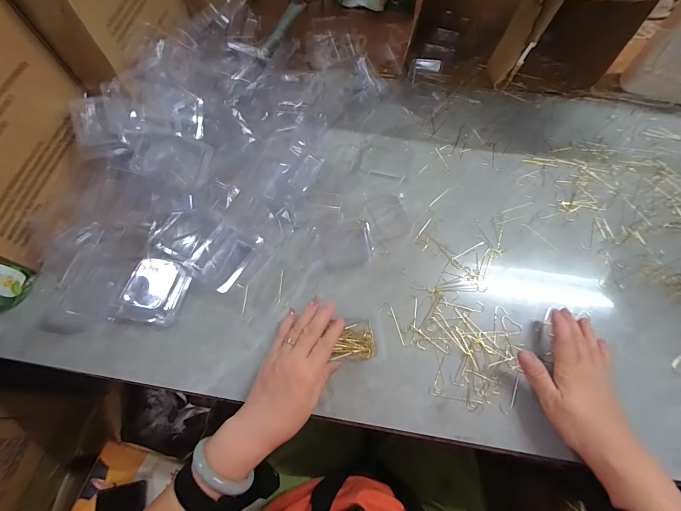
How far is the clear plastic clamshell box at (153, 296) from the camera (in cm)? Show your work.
Edge pixels: (168, 260), (141, 323)
Physical span ≈ 8.9 cm
Span in pixels = √((168 − 141)² + (323 − 260)²) = 69 px
Focal length ≈ 320 px
Distance = focal length × physical span / span in pixels = 320 × 8.9 / 69 = 41.3 cm
